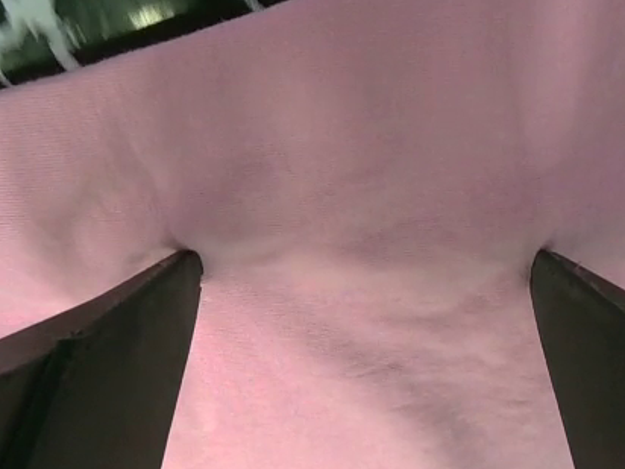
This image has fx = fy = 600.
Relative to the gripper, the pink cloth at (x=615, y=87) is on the right.
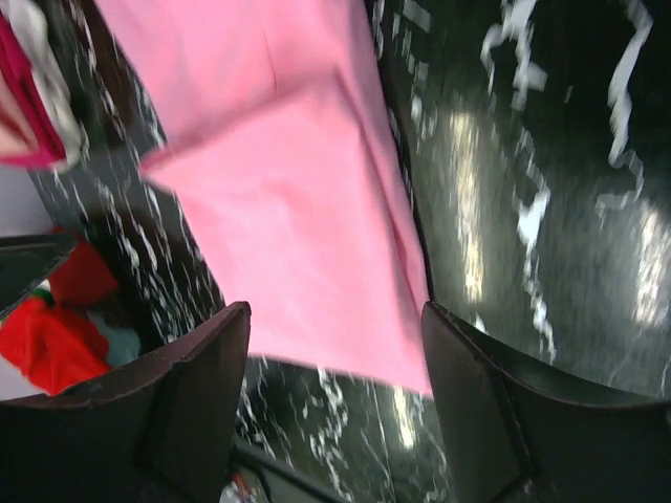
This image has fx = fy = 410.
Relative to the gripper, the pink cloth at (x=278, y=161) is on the left.
